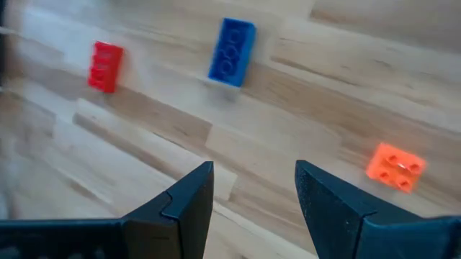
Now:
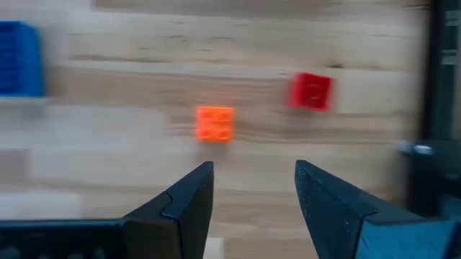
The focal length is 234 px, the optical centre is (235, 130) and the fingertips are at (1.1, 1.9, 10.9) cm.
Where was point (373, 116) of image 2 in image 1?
out of view
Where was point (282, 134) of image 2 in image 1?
out of view
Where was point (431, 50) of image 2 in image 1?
out of view
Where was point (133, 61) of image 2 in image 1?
[325, 76]
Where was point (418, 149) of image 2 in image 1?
out of view
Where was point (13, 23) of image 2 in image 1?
[248, 23]
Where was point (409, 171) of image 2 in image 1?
out of view
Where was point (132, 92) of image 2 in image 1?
[314, 105]
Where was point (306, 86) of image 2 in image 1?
out of view
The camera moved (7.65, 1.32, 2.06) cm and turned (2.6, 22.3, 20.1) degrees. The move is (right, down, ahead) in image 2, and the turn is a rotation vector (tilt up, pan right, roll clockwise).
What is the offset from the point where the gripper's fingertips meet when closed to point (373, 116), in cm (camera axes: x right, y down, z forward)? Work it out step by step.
Match in image 1: out of view, so can't triangulate
Estimated depth: about 24.4 cm
Right of the camera = (x - centre x) * depth / focal length = (373 - 235) * 24.4 / 234 = 14.4 cm
Down from the camera = (y - centre y) * depth / focal length = (116 - 130) * 24.4 / 234 = -1.5 cm
From the fingertips = (right, down, depth) - fingertips = (14.4, -1.5, 24.4) - (1.1, 1.9, 10.9) = (13.3, -3.4, 13.5) cm
Between the fingers? no
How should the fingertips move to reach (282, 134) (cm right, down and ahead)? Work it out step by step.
Match in image 1: out of view, so can't triangulate
Estimated depth: about 24.0 cm
Right of the camera = (x - centre x) * depth / focal length = (282 - 235) * 24.0 / 234 = 4.8 cm
Down from the camera = (y - centre y) * depth / focal length = (134 - 130) * 24.0 / 234 = 0.4 cm
From the fingertips = (right, down, depth) - fingertips = (4.8, 0.4, 24.0) - (1.1, 1.9, 10.9) = (3.7, -1.5, 13.1) cm
Between the fingers? no
